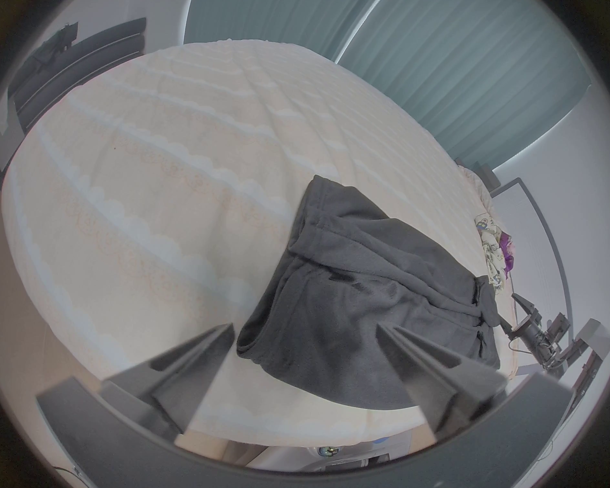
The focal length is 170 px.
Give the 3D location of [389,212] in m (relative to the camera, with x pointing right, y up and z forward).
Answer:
(0.116, 0.043, 0.213)

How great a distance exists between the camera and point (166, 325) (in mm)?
78

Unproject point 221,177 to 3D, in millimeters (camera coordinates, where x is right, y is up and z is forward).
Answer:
(-72, 57, 129)

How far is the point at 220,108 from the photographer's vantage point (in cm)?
16.1

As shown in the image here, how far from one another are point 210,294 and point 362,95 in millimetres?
736

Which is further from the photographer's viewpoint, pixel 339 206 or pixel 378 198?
pixel 378 198

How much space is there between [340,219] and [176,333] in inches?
5.96

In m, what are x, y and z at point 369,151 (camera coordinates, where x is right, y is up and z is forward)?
(0.116, 0.164, 0.264)

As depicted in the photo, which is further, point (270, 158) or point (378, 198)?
point (378, 198)

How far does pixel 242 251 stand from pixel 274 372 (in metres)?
0.085

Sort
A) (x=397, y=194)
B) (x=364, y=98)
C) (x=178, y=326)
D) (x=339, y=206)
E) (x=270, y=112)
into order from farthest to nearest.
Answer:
(x=364, y=98), (x=397, y=194), (x=270, y=112), (x=339, y=206), (x=178, y=326)

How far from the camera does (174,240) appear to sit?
98mm

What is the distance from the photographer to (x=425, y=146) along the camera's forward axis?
56.0 centimetres

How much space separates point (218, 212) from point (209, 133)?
0.102m

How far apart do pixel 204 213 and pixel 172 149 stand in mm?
83

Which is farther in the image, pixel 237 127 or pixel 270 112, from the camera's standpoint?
pixel 270 112

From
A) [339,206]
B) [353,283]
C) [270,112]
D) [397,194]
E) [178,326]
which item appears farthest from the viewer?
[397,194]

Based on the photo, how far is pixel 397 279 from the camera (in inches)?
5.65

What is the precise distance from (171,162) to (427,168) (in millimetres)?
594

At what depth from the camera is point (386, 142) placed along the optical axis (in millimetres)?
328

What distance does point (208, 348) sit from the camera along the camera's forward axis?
2.51 inches

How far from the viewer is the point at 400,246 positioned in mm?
178

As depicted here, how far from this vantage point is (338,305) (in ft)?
0.379
